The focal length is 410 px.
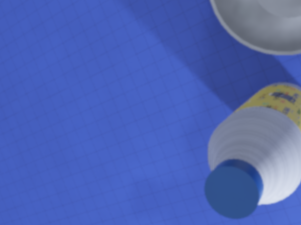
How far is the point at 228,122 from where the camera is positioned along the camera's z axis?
26.8 centimetres

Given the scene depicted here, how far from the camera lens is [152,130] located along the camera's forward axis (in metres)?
0.454

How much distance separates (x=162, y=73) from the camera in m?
0.434

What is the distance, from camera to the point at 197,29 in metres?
0.406

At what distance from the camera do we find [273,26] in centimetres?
36.3

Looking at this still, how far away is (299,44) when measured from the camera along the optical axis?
33.9 centimetres

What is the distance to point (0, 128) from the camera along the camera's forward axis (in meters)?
0.557

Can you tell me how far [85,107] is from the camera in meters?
0.487
